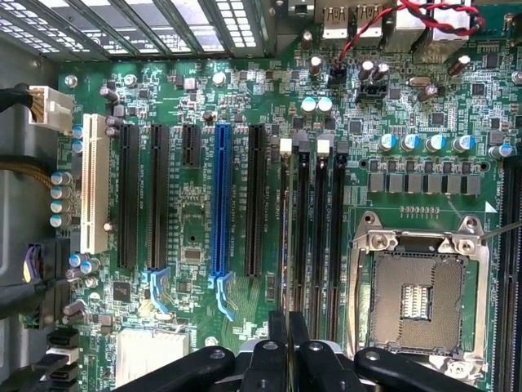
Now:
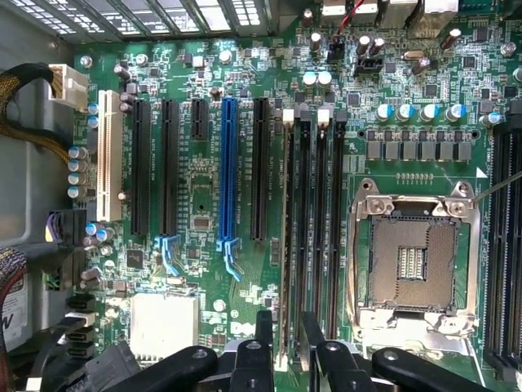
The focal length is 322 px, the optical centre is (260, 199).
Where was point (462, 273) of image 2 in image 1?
[470, 314]
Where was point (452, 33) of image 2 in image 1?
[461, 59]
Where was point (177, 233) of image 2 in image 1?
[167, 265]
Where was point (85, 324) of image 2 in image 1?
[67, 362]
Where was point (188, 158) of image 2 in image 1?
[178, 186]
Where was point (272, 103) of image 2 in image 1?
[268, 129]
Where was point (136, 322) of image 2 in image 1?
[123, 359]
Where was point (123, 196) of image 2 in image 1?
[109, 226]
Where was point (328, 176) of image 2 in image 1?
[327, 208]
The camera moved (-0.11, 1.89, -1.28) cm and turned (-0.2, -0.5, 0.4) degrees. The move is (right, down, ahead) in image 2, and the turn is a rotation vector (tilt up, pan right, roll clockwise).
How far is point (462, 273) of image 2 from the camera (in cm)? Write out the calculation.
Match in image 1: (470, 314)
Lens distortion: small
With the camera's turn undone = (470, 314) rotated by (0.2, 0.5, -0.4) degrees = (475, 312)
Disparity in y = 312 - 273 = 39 px
Pixels from centre = 312 - 199 = 113 px
Depth = (focal length * move down - pixels from centre * move ahead) / disparity = (322 * 1.89 - 113 * (-1.28)) / 39 = (608.58 - (-144.64)) / 39 = 753.22 / 39 = 19.3 cm
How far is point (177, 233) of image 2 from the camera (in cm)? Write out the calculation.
Match in image 1: (167, 265)
Lens distortion: small
With the camera's turn undone = (167, 265) rotated by (0.2, 0.5, -0.4) degrees = (171, 264)
Disparity in y = 264 - 233 = 31 px
Pixels from centre = 264 - 199 = 65 px
Depth = (focal length * move down - pixels from centre * move ahead) / disparity = (322 * 1.89 - 65 * (-1.28)) / 31 = (608.58 - (-83.2)) / 31 = 691.78 / 31 = 22.3 cm
